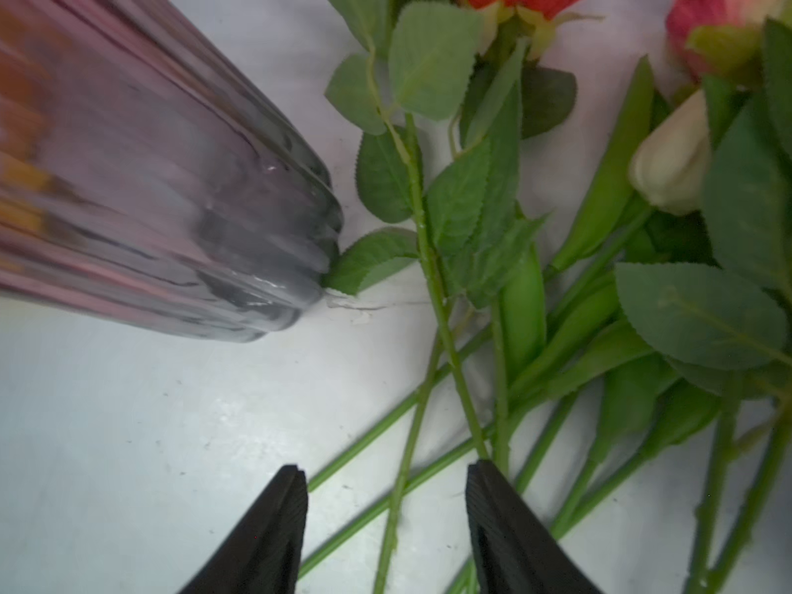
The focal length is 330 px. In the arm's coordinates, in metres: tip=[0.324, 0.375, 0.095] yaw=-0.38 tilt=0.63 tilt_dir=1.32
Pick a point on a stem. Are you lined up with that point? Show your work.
Stem: pixel (387, 549)
Going straight down, the gripper lands at: (398, 422)
Offset right in the image ~ -0.005 m
Offset up in the image ~ -0.057 m
Image right, in the arm's axes = (cos(yaw), sin(yaw)) = (cos(-0.38), sin(-0.38)) = (0.929, -0.371)
Image up, in the arm's axes = (-sin(yaw), cos(yaw)) = (0.371, 0.929)
Move = offset right * image right + offset up * image up = -0.005 * (0.929, -0.371) + (-0.057) * (0.371, 0.929) = (-0.026, -0.051) m
Goal = tip + move = (0.324, 0.375) + (-0.026, -0.051) = (0.298, 0.324) m
Distance to move = sqrt((-0.026)**2 + (-0.051)**2) = 0.057 m
Lined up (within 0.02 m)? 0.057 >= 0.02, so no
